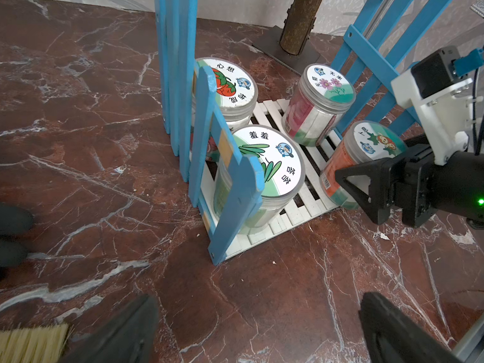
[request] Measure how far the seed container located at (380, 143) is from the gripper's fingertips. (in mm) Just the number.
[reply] 248
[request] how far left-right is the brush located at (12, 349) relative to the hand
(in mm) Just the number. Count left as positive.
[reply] +187
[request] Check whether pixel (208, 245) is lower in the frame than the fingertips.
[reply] no
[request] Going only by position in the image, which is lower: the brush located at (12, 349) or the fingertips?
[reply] the brush located at (12, 349)
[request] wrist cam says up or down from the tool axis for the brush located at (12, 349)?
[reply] down
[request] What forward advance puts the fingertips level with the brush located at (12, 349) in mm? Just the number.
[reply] 28
